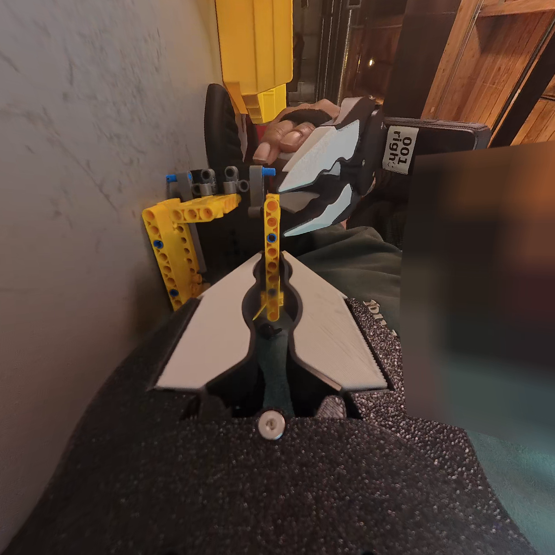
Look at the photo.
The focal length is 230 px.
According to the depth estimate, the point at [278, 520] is 40 millimeters from the camera.
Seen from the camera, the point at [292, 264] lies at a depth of 119 millimeters.
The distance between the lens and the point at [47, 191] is 74 millimeters.
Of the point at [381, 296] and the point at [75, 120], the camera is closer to the point at [75, 120].
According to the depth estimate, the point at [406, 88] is 3102 millimeters from the camera.
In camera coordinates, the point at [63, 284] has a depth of 78 millimeters.
